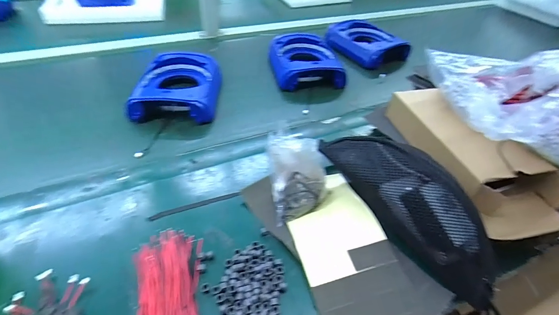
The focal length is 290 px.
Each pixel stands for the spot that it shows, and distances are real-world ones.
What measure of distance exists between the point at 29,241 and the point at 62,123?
29.9 centimetres

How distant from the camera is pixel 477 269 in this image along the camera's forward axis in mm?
346

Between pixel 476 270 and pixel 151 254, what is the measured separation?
1.313ft

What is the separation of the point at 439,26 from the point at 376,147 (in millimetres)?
1079

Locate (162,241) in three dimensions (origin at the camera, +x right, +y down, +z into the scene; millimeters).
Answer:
(-156, 112, 391)

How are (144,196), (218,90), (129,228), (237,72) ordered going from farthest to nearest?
(237,72) > (218,90) > (144,196) > (129,228)

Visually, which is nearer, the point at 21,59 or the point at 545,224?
the point at 545,224

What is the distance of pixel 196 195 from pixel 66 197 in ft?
0.65

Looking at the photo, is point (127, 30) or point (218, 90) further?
point (127, 30)

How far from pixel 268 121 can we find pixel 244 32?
1.390 ft

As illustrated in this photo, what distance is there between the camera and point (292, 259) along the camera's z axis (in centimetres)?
38.7

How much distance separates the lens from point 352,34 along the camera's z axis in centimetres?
84.9

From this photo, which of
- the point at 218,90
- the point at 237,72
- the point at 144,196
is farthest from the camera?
the point at 237,72

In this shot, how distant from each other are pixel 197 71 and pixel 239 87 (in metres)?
0.10

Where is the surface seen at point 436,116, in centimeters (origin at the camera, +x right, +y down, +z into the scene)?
(26.8, -7.0, 50.0)

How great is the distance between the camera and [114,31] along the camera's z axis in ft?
3.06

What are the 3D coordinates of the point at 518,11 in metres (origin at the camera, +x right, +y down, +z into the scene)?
(0.894, -0.545, 1.097)

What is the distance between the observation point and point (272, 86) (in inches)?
28.62

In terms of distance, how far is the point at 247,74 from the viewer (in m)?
0.77

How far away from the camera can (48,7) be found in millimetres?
859

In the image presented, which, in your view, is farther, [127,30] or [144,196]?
[127,30]

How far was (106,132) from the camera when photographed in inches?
23.19

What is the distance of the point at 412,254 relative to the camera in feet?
1.37
